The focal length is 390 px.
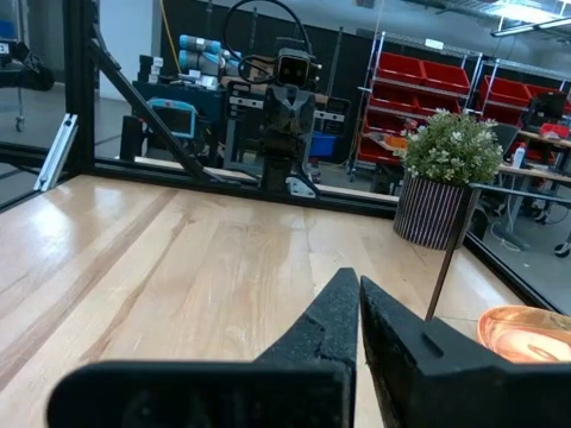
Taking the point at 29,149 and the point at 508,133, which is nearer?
the point at 29,149

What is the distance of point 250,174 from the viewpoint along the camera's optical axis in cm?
85.5

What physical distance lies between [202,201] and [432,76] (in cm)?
426.4

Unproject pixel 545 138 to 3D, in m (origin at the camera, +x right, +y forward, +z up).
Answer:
(2.449, 3.441, 0.714)

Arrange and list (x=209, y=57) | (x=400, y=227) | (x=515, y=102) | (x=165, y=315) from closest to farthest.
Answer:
1. (x=165, y=315)
2. (x=400, y=227)
3. (x=209, y=57)
4. (x=515, y=102)

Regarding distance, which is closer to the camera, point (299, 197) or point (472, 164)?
point (472, 164)

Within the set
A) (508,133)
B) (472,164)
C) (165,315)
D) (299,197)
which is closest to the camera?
(165,315)

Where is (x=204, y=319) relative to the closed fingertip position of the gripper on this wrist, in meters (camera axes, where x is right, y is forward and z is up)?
(-0.098, 0.277, -0.084)

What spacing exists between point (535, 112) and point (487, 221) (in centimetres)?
391.7

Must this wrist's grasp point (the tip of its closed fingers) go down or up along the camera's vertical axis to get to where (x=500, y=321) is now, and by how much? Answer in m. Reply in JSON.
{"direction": "down", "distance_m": 0.082}

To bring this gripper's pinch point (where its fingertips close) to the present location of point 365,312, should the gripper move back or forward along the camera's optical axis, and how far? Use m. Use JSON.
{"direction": "back", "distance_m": 0.020}

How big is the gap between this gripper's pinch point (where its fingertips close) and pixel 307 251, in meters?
0.47

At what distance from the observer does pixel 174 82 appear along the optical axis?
111.98 inches

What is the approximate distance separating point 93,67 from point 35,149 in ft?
0.71

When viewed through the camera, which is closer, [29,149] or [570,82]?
[29,149]

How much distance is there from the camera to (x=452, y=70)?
166.29 inches

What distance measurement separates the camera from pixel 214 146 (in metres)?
3.23

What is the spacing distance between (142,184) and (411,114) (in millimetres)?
4022

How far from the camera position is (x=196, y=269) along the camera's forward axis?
0.48 meters

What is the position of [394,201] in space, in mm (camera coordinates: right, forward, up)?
(238, 828, 27)

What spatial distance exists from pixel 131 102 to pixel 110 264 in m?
0.36

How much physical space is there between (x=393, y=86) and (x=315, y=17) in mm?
1415

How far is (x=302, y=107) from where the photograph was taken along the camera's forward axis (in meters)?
0.56

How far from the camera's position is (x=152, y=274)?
0.45 meters

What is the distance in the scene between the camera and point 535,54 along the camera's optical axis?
15.164 ft

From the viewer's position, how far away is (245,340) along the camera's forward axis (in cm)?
36.3

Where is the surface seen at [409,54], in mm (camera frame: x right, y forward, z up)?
(1505, 4561, 1937)
